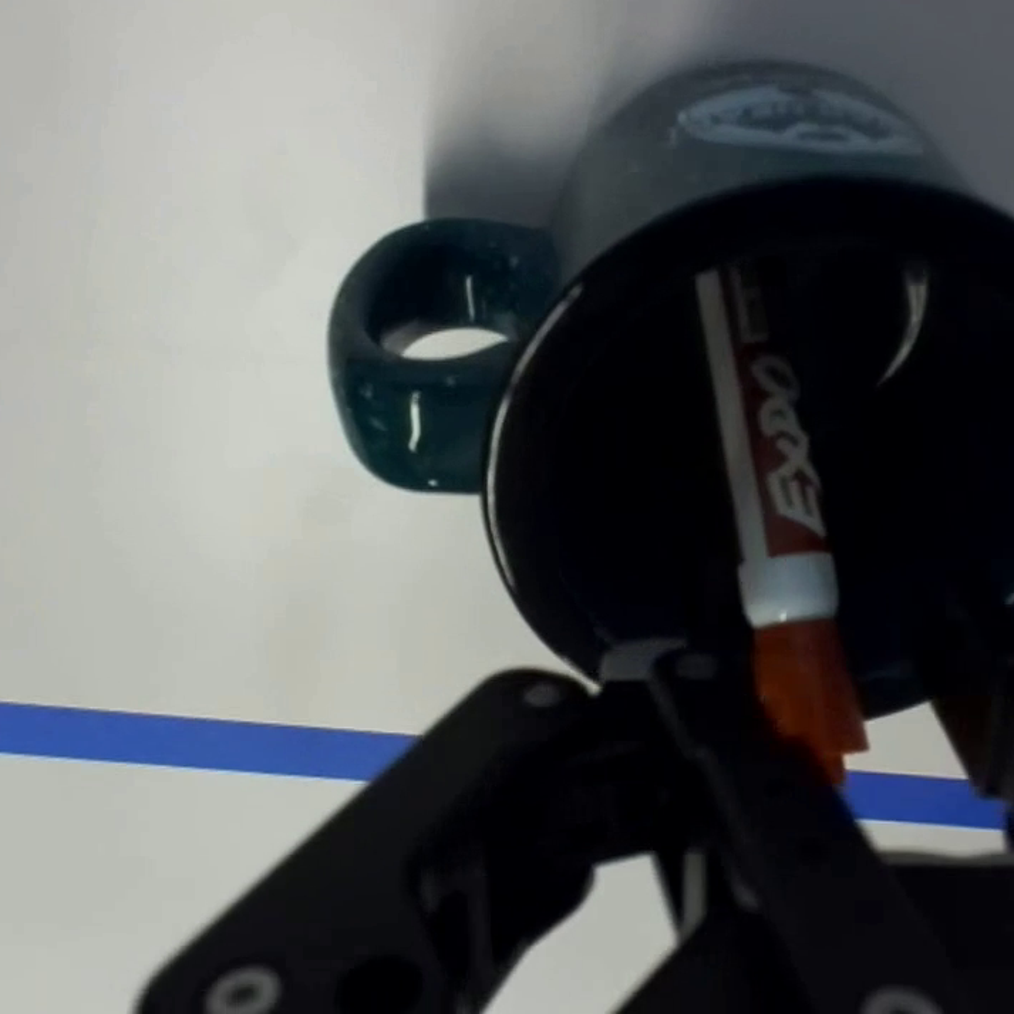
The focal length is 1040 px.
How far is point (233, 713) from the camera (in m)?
0.323
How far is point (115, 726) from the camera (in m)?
0.326
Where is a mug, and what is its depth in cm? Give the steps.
Pixel: (757, 165)
Edges: (526, 619), (958, 180)
Size in pixels = sqrt((958 - 526)^2 + (619 - 180)^2) = 616 px
Actual size: about 9.6 cm
Depth = focal length * actual size / size in pixels = 1040 * 9.6 / 616 = 16.2 cm
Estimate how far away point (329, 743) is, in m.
0.331
